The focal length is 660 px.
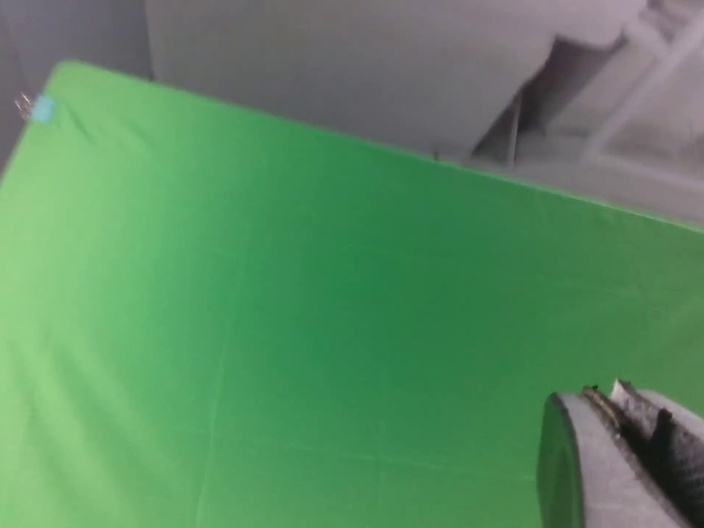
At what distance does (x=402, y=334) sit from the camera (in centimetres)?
71.4

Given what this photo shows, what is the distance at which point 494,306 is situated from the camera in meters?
0.76

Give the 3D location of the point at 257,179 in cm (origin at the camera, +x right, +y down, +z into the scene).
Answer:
(-10.6, -9.5, 74.2)

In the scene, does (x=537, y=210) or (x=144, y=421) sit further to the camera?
(x=537, y=210)

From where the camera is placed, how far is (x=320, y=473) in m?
0.64

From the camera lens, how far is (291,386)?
66.2 centimetres

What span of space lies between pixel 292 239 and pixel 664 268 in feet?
1.56

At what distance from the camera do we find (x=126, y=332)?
0.64 meters

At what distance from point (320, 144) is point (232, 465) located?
1.229 ft

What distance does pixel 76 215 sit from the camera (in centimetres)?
67.3

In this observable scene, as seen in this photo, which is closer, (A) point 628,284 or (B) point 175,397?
(B) point 175,397

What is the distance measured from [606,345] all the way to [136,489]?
1.754ft

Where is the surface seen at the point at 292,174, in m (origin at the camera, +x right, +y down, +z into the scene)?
(-0.067, -0.103, 0.756)

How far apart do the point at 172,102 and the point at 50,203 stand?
0.18 m

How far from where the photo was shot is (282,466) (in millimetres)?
629

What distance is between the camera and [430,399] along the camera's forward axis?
694mm

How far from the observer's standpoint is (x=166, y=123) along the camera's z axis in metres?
0.74

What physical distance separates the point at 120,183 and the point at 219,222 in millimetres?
109

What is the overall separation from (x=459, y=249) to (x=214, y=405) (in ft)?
1.08

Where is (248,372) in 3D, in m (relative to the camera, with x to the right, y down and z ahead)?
(-0.102, 0.108, 0.656)
